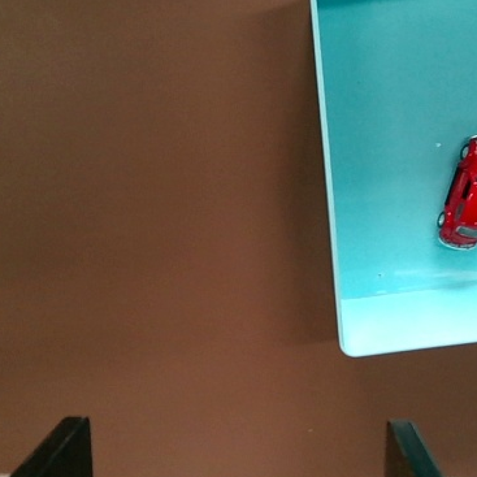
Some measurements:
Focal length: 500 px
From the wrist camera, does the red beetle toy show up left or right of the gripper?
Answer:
right
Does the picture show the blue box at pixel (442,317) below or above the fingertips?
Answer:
above
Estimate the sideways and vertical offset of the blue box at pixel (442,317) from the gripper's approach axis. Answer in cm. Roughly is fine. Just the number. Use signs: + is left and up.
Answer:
-17, -4
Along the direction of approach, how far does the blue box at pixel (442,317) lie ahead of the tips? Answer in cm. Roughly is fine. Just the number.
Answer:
31
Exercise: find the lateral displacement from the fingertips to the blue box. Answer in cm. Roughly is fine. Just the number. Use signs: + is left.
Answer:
-17
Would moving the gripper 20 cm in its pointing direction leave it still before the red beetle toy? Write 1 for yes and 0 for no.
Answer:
1
